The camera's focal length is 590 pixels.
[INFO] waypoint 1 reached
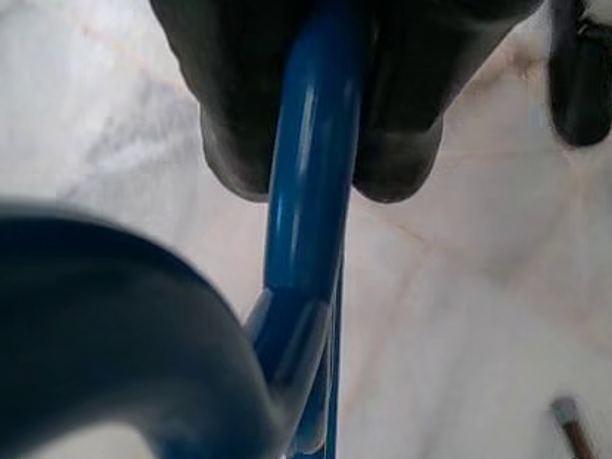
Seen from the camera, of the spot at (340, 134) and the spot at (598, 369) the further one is the spot at (598, 369).
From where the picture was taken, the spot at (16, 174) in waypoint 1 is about 63 cm away.
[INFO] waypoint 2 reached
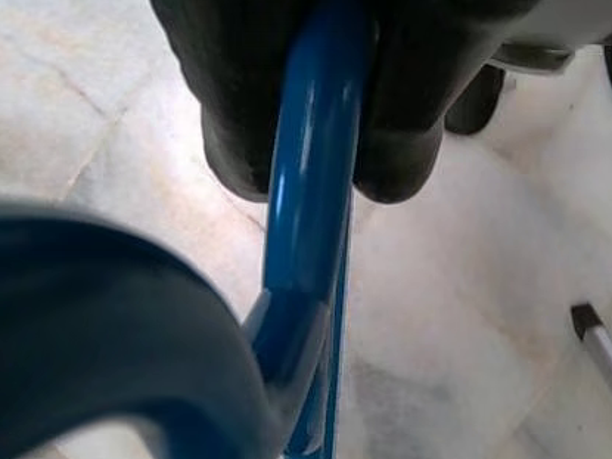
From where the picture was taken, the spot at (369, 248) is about 62 cm away.
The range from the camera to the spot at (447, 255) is 61 cm.
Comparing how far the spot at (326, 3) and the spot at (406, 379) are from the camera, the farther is the spot at (406, 379).
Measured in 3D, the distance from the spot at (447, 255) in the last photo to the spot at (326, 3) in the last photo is 57 cm.
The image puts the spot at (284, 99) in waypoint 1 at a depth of 7 cm.
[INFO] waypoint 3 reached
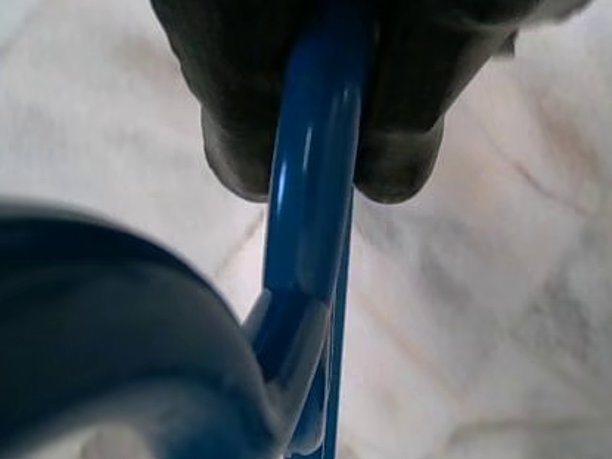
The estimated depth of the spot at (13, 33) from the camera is 63 cm.
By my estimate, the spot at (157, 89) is 62 cm from the camera.
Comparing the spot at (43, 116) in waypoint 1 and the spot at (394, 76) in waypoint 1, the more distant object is the spot at (43, 116) in waypoint 1.
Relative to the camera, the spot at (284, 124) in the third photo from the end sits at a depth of 7 cm.
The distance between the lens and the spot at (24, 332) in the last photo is 5 cm.
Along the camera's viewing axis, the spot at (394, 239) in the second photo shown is 61 cm out.
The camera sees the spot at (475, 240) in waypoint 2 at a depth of 61 cm.
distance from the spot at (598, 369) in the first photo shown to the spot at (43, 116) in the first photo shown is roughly 65 cm
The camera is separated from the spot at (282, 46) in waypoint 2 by 7 cm.
